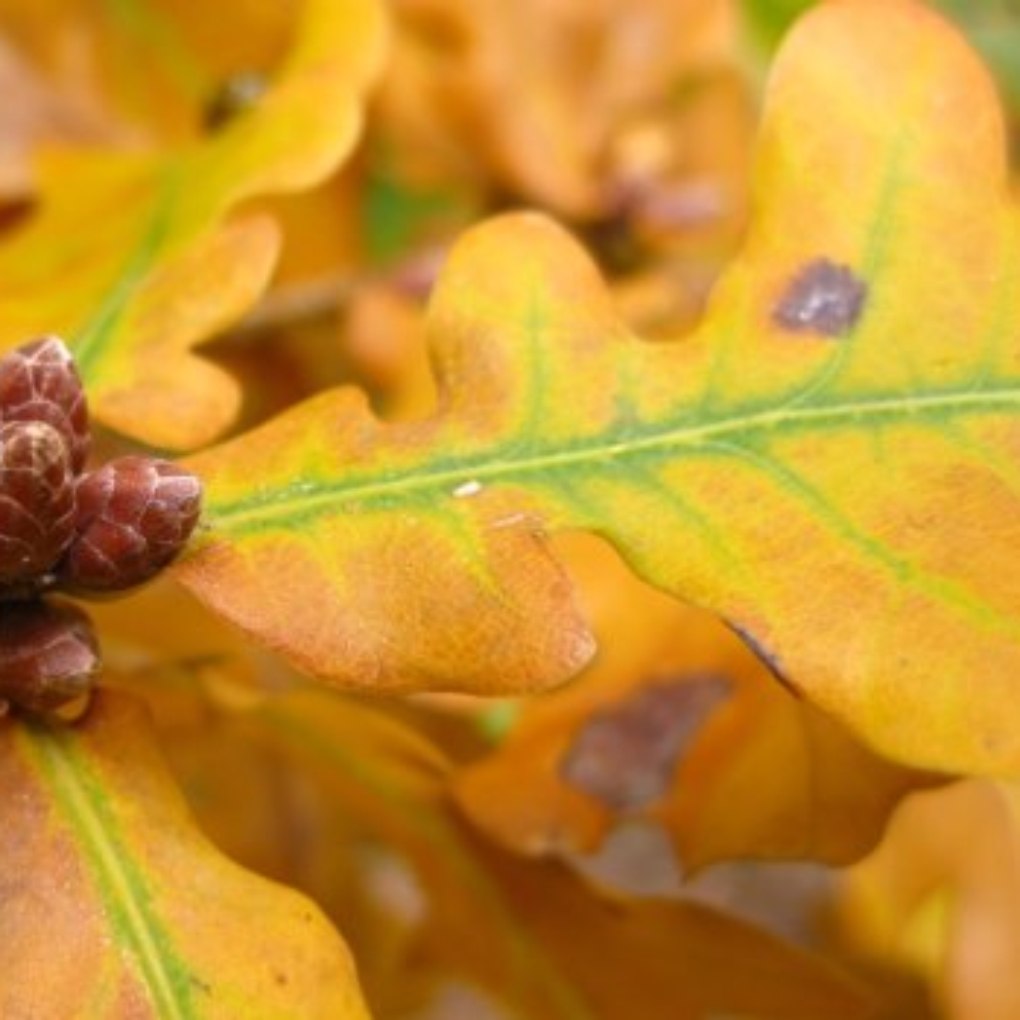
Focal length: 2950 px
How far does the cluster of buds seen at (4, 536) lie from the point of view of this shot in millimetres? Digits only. 110
